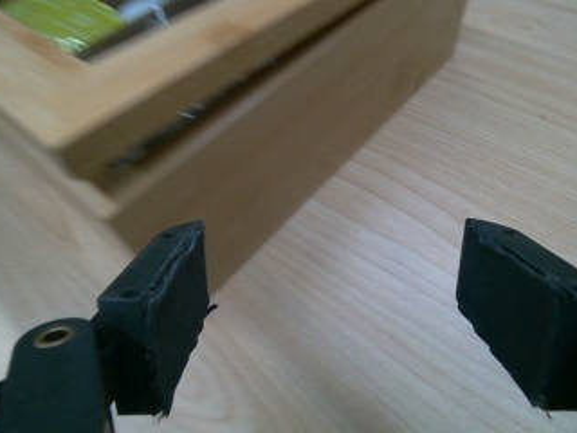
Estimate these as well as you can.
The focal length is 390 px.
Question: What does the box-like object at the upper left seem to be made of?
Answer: Light-coloured wood

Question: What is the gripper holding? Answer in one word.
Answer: Nothing

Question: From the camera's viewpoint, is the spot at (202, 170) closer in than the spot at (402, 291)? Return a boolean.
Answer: True

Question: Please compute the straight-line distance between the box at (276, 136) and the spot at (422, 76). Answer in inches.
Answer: 5.1 in

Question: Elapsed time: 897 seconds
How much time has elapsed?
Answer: The elapsed time is 897 seconds.

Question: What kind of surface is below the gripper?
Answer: It is a pale, flat surface with a wood-grain pattern.

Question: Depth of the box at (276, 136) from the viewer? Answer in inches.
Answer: 5.8 in

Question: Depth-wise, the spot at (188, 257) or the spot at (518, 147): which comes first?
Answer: The spot at (188, 257)

